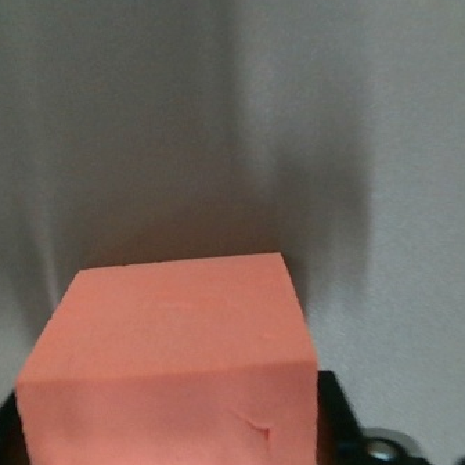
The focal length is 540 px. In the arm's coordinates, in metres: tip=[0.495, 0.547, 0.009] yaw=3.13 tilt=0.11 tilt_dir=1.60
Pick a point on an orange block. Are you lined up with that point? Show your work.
Orange block: at (166, 385)
Going straight down, the gripper lands at: (180, 389)
Offset right in the picture ≈ 0.000 m
Offset up in the picture ≈ 0.027 m
Picture right, in the arm's axes = (cos(yaw), sin(yaw)) = (cos(3.13), sin(3.13)) = (-1.000, 0.012)
Picture up, in the arm's axes = (-sin(yaw), cos(yaw)) = (-0.012, -1.000)
Move = offset right × picture right + offset up × picture up = 0.000 × (-1.000, 0.012) + 0.027 × (-0.012, -1.000) = (0.000, -0.027) m
New position = tip + move = (0.495, 0.547) + (0.000, -0.027) = (0.495, 0.520) m
Distance to move = √(0.000² + (-0.027)²) = 0.027 m
Lined up (within 0.02 m)? 0.027 ≥ 0.02, so no
